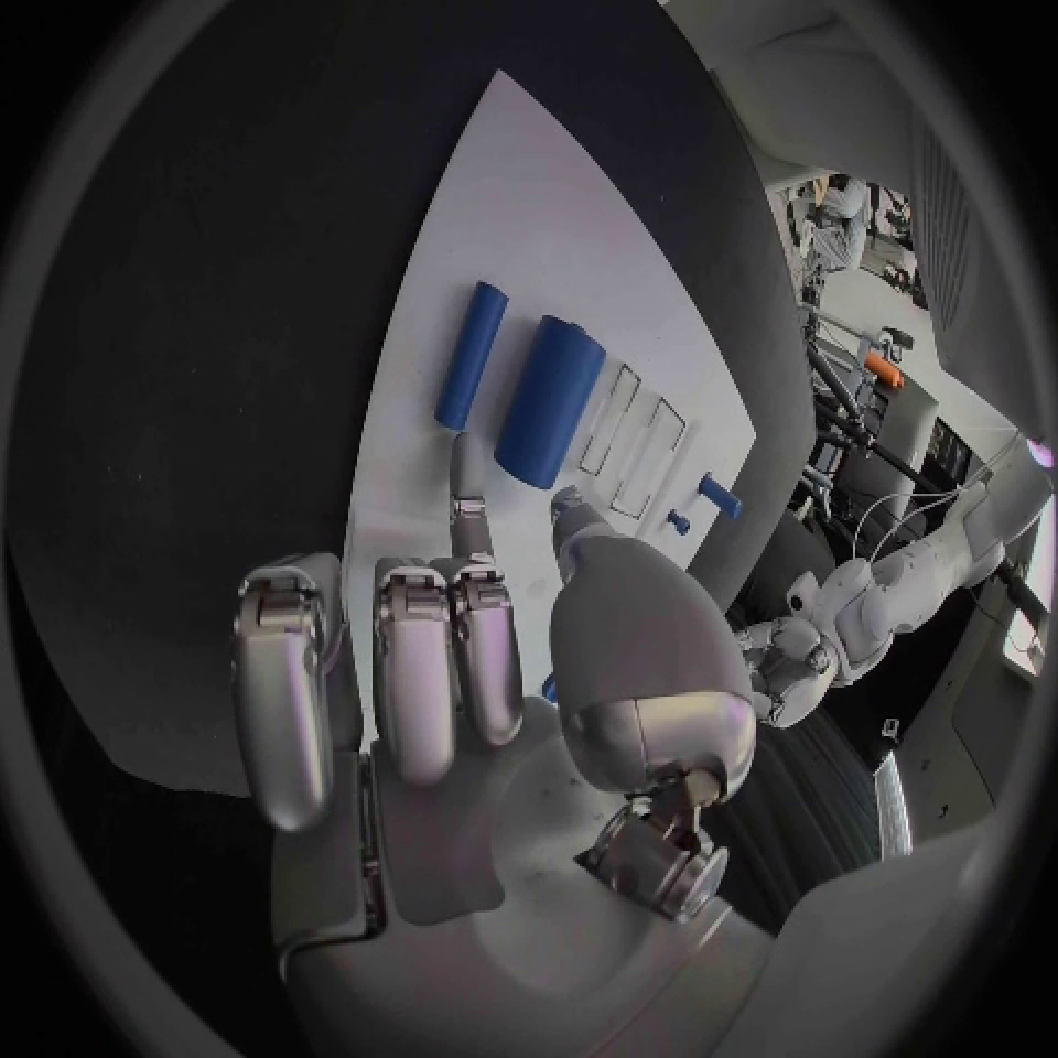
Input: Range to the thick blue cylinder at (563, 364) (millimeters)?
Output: Somewhere near 115 millimeters.
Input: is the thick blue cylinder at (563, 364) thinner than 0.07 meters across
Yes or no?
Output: Yes
